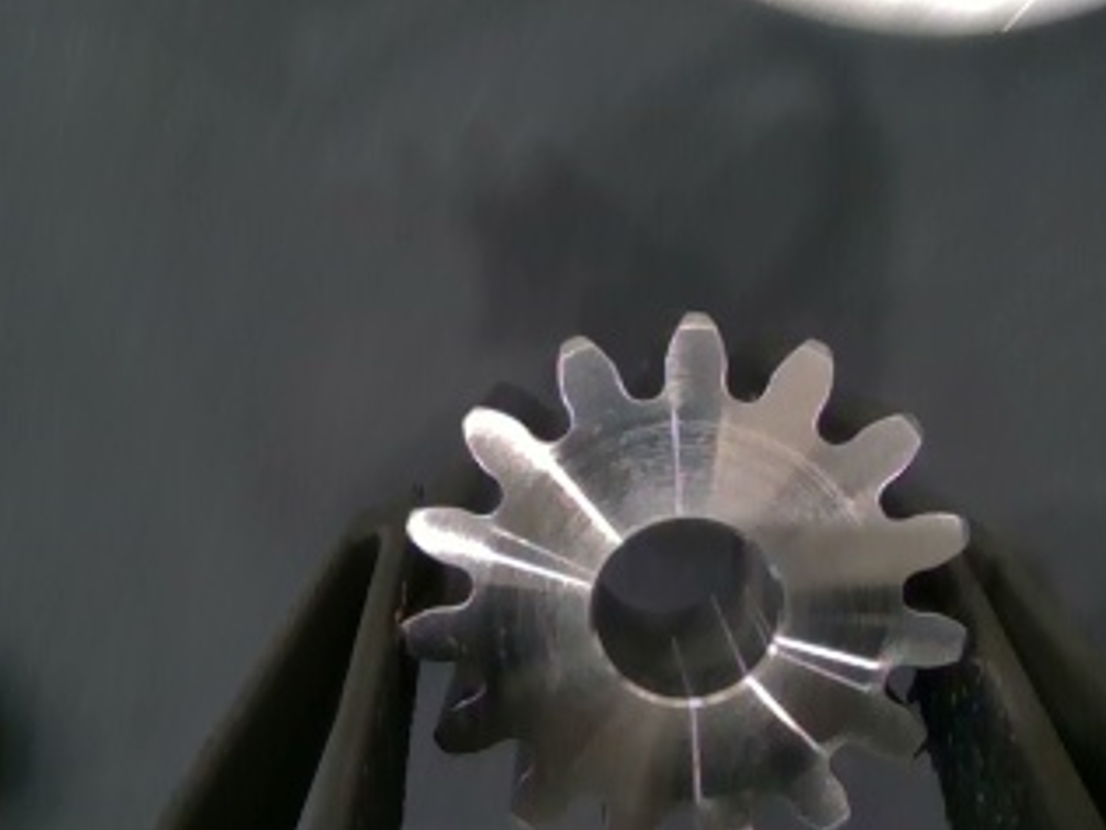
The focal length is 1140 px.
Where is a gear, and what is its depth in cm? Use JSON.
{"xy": [680, 632], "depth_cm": 11.6}
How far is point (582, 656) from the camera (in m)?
0.10
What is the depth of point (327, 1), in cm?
16.0
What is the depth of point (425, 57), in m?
0.16
